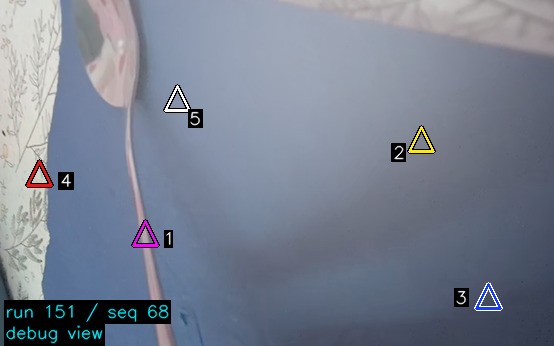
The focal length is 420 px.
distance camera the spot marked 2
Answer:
8.8 centimeters
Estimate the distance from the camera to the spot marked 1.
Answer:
12.9 centimeters
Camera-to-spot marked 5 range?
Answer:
12.6 centimeters
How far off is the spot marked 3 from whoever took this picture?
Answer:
8.3 centimeters
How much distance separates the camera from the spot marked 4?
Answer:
20.4 centimeters
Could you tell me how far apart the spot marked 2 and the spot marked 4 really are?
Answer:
18.9 centimeters
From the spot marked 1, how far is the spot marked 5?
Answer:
4.0 centimeters
